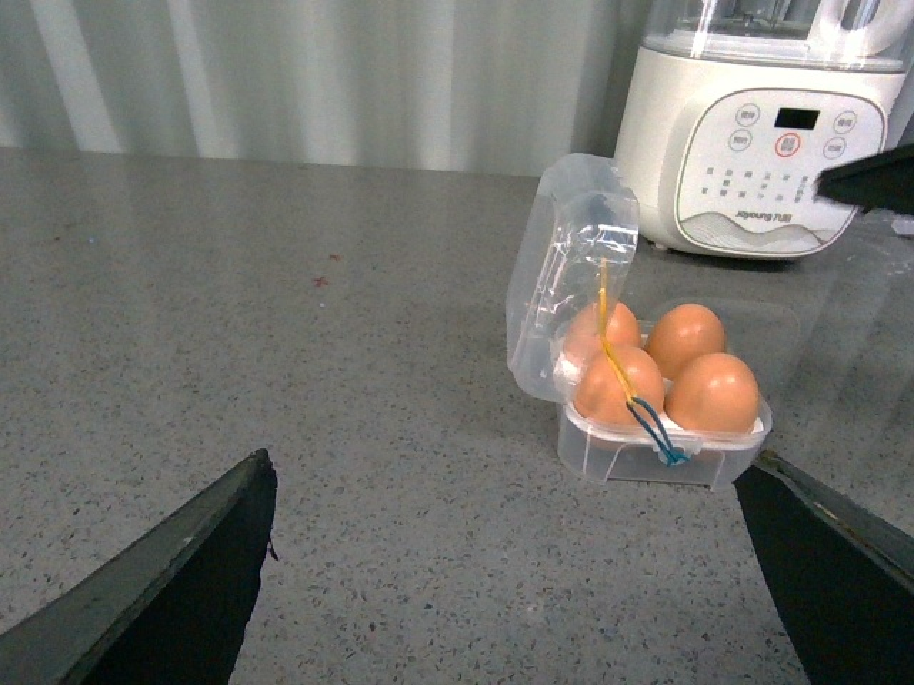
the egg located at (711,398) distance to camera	0.25 metres
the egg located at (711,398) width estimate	0.04 metres
